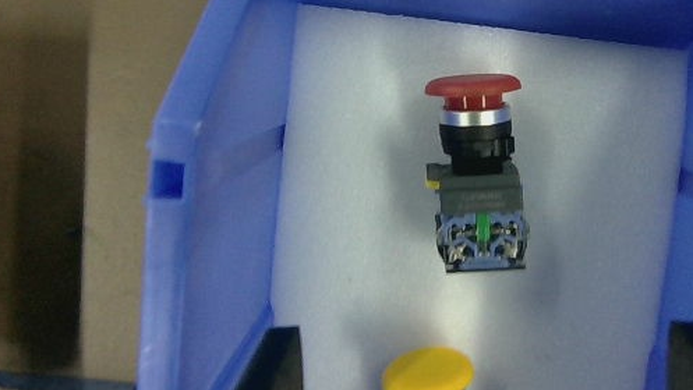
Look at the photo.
Query: Along the approach axis only, how far from the fingertips to the red button near 476,181?
A: 46.1 cm B: 16.4 cm C: 9.7 cm D: 27.5 cm
Result: C
Query: For the hand to aim right at the yellow cap near 428,380, up or down according to its camera?
A: up B: down
Result: B
Query: how much to nudge the hand left or right for the yellow cap near 428,380
Result: Left: 1.4 cm
Query: After going 5 cm forward, am I still short of the yellow cap near 428,380?
A: No B: Yes
Result: B
Query: How much up or down, in end-effector terms, separates the jaws' aim from the red button near 476,181?
Result: Up: 1.9 cm
